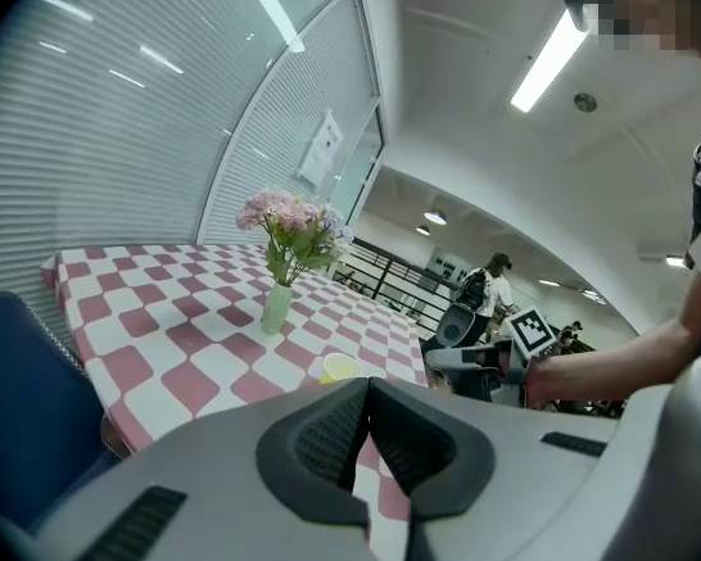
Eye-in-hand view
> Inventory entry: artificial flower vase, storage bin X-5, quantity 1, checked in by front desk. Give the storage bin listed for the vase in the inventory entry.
X-5
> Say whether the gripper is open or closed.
The gripper looks closed or nearly closed, with its two fingertips meeting at the far end.
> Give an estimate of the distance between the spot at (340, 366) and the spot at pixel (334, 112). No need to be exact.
160 centimetres
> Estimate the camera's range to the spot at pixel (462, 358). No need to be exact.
24 centimetres
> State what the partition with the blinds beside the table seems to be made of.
It seems to be made of glass panels in a light frame.
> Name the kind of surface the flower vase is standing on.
A table with a checkered cloth
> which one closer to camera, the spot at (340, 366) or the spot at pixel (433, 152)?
The spot at (340, 366)
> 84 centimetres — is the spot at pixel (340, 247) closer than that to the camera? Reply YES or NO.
YES
